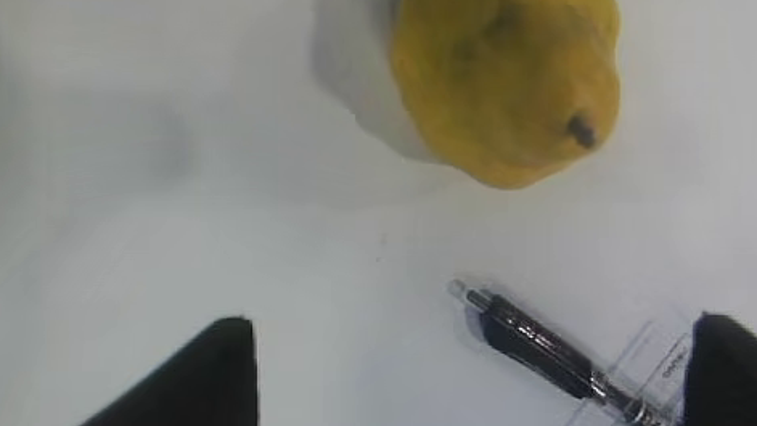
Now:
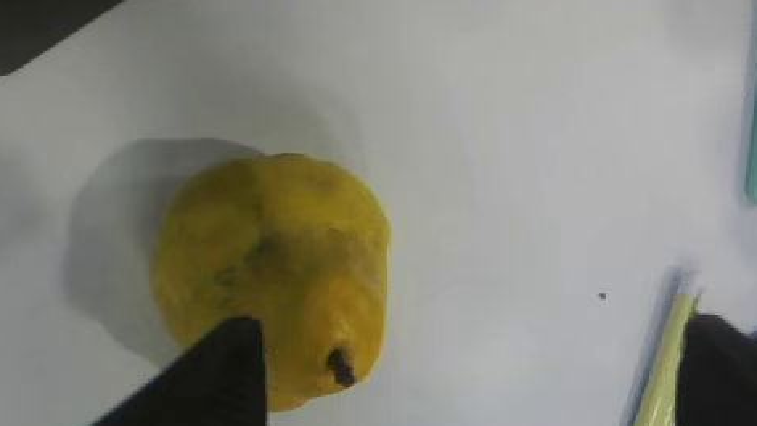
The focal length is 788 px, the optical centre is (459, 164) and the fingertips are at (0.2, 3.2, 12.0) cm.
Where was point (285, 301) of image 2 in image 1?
[524, 70]
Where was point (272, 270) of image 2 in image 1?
[510, 44]
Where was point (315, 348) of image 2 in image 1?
[557, 110]
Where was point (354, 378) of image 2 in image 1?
[594, 141]
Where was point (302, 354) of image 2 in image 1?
[543, 117]
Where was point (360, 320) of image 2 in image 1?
[599, 90]
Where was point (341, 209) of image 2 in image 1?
out of view
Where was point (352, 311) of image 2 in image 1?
[591, 80]
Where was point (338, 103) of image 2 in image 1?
out of view
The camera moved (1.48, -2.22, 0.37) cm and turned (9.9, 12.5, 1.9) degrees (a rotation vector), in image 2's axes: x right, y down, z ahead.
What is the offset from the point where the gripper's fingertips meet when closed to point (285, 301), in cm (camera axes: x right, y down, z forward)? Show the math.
Match in image 1: (524, 70)
Lens distortion: small
With the camera's turn undone = (524, 70) rotated by (-9.9, -12.5, -1.9) degrees = (350, 208)
Parallax in y = 208 - 301 = -93 px
Pixels from centre = 208 - 164 = 44 px
Depth = (focal length * move down - pixels from centre * move ahead) / parallax = (788 * (-2.22) - 44 * 0.37) / (-93) = (-1749.36 - 16.28) / (-93) = -1765.64 / (-93) = 19.0 cm
Right of the camera = (x - centre x) * depth / focal length = (285 - 459) * 19.0 / 788 = -4.2 cm
Down from the camera = (y - centre y) * depth / focal length = (301 - 164) * 19.0 / 788 = 3.3 cm
From the fingertips = (right, down, depth) - fingertips = (-4.2, 3.3, 19.0) - (0.2, 3.2, 12.0) = (-4.4, 0.1, 7.0) cm
Would closing now pinch that exact spot? no
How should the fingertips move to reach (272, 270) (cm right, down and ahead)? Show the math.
Match in image 1: (510, 44)
Lens distortion: small
With the camera's turn undone = (510, 44) rotated by (-9.9, -12.5, -1.9) degrees = (335, 182)
Parallax in y = 182 - 270 = -88 px
Pixels from centre = 182 - 164 = 18 px
Depth = (focal length * move down - pixels from centre * move ahead) / parallax = (788 * (-2.22) - 18 * 0.37) / (-88) = (-1749.36 - 6.66) / (-88) = -1756.02 / (-88) = 20.0 cm
Right of the camera = (x - centre x) * depth / focal length = (272 - 459) * 20.0 / 788 = -4.7 cm
Down from the camera = (y - centre y) * depth / focal length = (270 - 164) * 20.0 / 788 = 2.7 cm
From the fingertips = (right, down, depth) - fingertips = (-4.7, 2.7, 20.0) - (0.2, 3.2, 12.0) = (-4.9, -0.5, 8.0) cm
Would closing now pinch that exact spot? no
